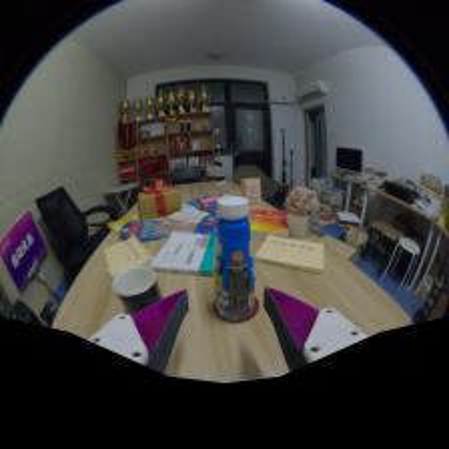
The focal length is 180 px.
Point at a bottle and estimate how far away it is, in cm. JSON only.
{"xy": [235, 263], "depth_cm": 23.1}
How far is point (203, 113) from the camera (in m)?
2.63
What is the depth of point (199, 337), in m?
0.25
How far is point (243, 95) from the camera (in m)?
2.83
